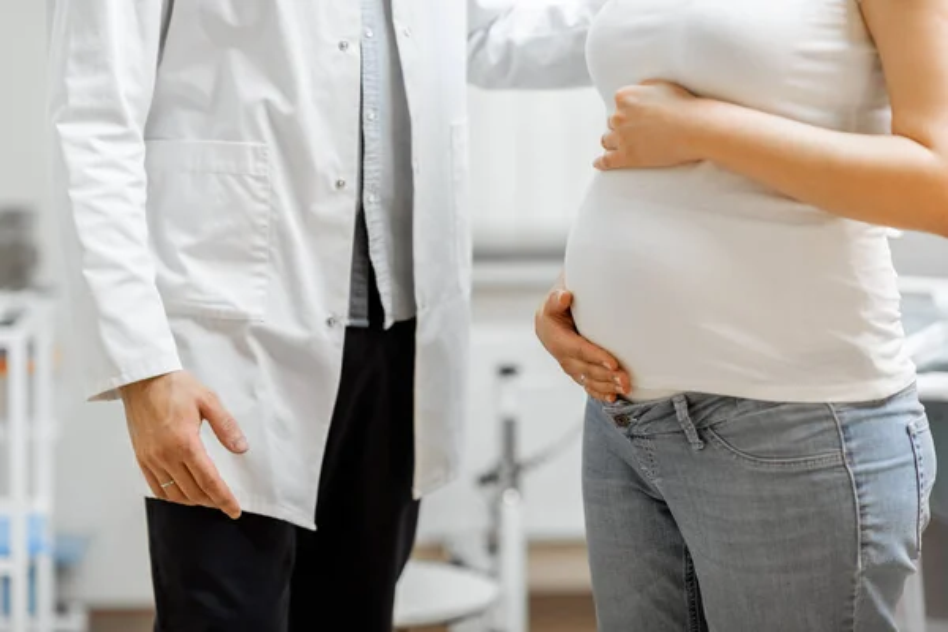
The 3D distance between the jeans belt loop at column 688, row 422 and the jeans pocket at column 923, row 474 comes to 22 centimetres.
The real-world width of the jeans belt loop at column 688, row 422 is close to 1 centimetre.
Tip to tip, the jeans pocket at column 923, row 474 measures about 13 centimetres.
